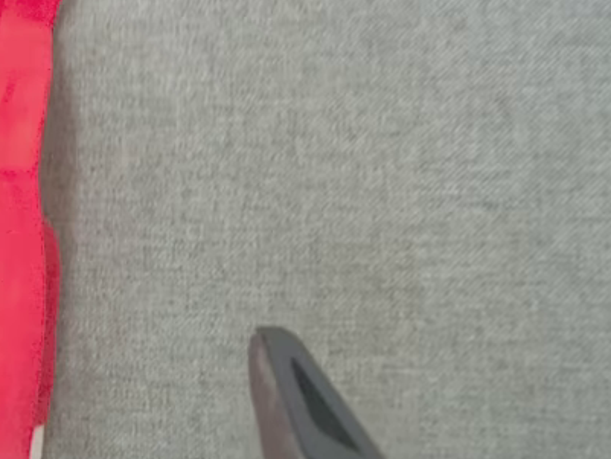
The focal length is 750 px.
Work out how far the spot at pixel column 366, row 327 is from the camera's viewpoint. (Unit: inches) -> 6.2
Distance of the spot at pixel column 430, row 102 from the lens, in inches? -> 6.6
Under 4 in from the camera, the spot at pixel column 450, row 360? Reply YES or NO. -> NO.
